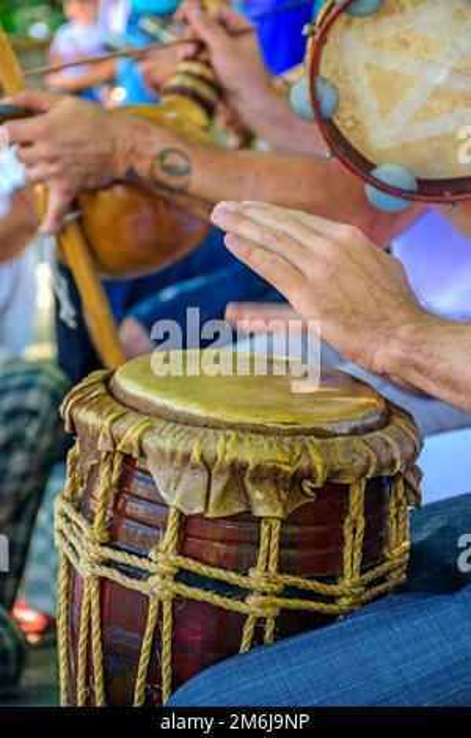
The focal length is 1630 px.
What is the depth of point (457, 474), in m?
1.561
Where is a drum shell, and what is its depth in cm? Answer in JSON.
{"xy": [214, 550], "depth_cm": 120.9}
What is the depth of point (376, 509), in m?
1.246
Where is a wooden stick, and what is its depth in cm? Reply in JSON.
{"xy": [118, 55], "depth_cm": 190.6}
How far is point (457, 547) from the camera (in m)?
1.361
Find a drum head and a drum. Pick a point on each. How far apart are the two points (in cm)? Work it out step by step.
Drum head: pixel (250, 399), depth: about 125.5 cm
Drum: pixel (219, 518), depth: about 120.3 cm
Gap across the image: about 9.0 cm
Depth gap = 125.5 - 120.3 = 5.2 cm
Total distance = sqrt(gap across the image^2 + depth gap^2) = sqrt(9.0^2 + 5.2^2) = 10.4 cm
